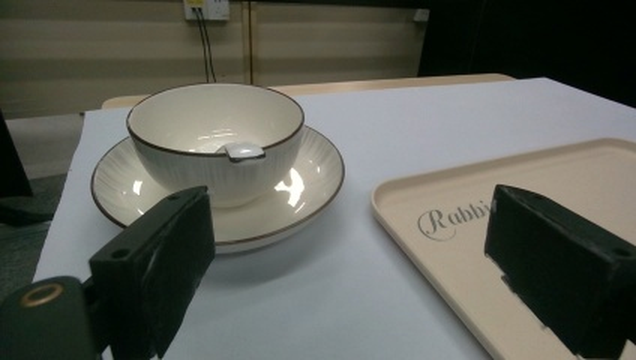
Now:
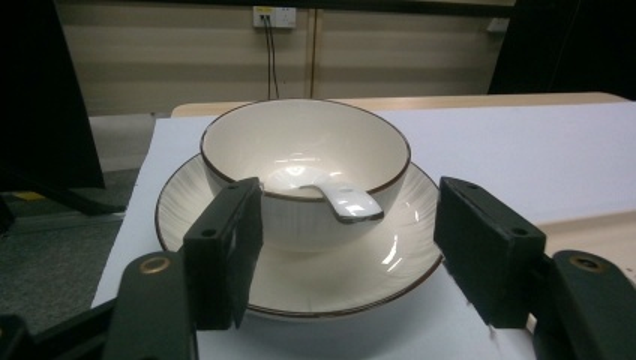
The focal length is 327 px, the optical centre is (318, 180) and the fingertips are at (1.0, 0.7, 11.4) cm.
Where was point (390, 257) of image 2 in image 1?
[297, 201]
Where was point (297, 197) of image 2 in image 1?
[207, 154]
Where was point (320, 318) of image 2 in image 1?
[233, 242]
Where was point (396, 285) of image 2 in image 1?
[299, 218]
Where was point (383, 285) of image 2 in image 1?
[289, 221]
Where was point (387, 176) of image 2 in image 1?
[283, 136]
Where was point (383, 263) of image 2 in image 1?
[291, 207]
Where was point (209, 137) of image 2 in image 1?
[135, 115]
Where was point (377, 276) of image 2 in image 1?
[286, 217]
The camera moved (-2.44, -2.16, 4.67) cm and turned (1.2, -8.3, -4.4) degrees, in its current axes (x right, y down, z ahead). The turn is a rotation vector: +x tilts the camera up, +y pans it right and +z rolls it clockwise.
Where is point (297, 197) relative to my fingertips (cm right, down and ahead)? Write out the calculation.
Match in image 1: (207, 154)
Lens distortion: small
Without the rotation = (207, 154) rotated by (-1.2, 8.3, 4.4) degrees = (260, 155)
Disparity in y = 155 - 197 = -42 px
Pixels from centre = 155 - 180 = -25 px
Depth = (focal length · move down - pixels from centre · move ahead) / disparity = (327 · (-2.16) - (-25) · 4.67) / (-42) = (-706.32 - (-116.75)) / (-42) = -589.57 / (-42) = 14.0 cm
Right of the camera = (x - centre x) · depth / focal length = (297 - 318) · 14.0 / 327 = -0.9 cm
Down from the camera = (y - centre y) · depth / focal length = (197 - 180) · 14.0 / 327 = 0.7 cm
From the fingertips = (right, down, depth) - fingertips = (-0.9, 0.7, 14.0) - (1.0, 0.7, 11.4) = (-1.9, 0.0, 2.6) cm
Between the fingers? no
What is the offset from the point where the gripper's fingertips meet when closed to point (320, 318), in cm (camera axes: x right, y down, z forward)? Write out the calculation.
Match in image 1: (233, 242)
Lens distortion: small
Without the rotation = (233, 242) rotated by (-1.2, 8.3, 4.4) degrees = (277, 243)
Disparity in y = 243 - 318 = -75 px
Pixels from centre = 243 - 180 = 63 px
Depth = (focal length · move down - pixels from centre · move ahead) / disparity = (327 · (-2.16) - 63 · 4.67) / (-75) = (-706.32 - 294.21) / (-75) = -1000.53 / (-75) = 13.3 cm
Right of the camera = (x - centre x) · depth / focal length = (320 - 318) · 13.3 / 327 = 0.1 cm
Down from the camera = (y - centre y) · depth / focal length = (318 - 180) · 13.3 / 327 = 5.6 cm
From the fingertips = (right, down, depth) - fingertips = (0.1, 5.6, 13.3) - (1.0, 0.7, 11.4) = (-0.9, 4.9, 1.9) cm
Between the fingers? no
